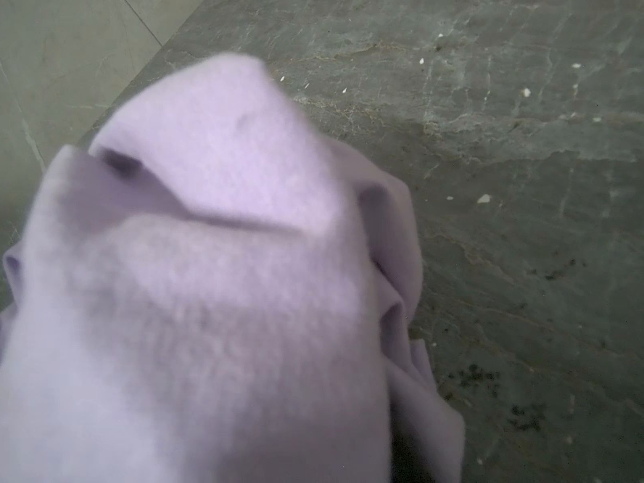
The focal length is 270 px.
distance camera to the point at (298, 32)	273 millimetres.
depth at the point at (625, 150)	131 millimetres.
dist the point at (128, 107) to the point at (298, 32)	273 millimetres.
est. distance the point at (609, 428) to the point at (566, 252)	63 millimetres.
